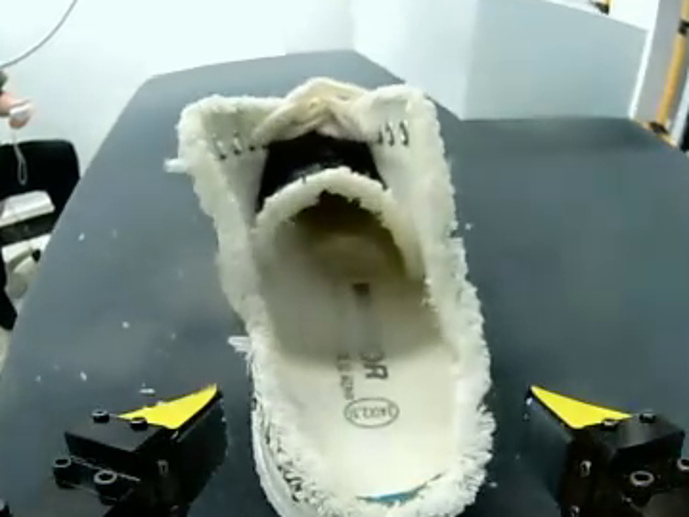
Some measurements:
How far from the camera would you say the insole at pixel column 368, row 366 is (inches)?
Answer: 5.6 inches
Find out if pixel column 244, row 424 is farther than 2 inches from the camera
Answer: Yes
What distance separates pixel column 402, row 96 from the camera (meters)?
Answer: 0.133 meters
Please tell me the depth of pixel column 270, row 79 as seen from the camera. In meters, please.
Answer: 0.511 meters
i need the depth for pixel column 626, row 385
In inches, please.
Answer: 5.8 inches
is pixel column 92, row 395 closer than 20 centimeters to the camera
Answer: Yes
